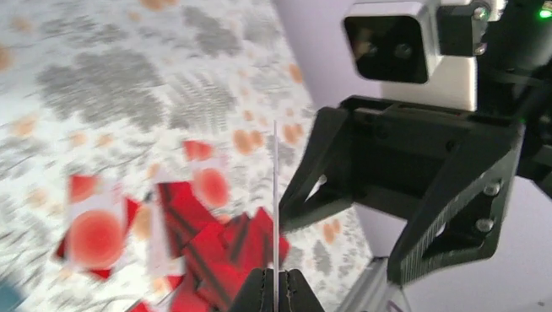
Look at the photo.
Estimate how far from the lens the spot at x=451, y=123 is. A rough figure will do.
18 centimetres or so.
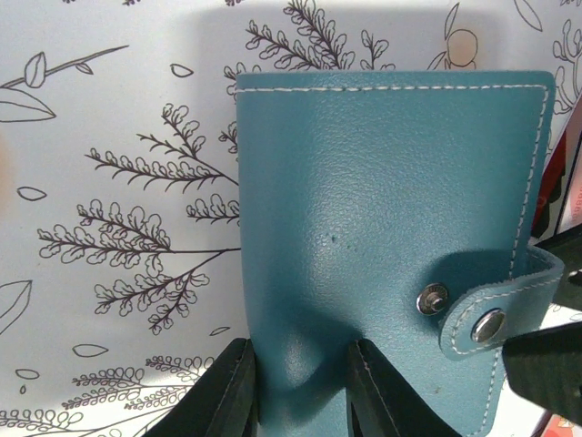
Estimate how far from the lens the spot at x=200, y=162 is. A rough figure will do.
8 centimetres or so.
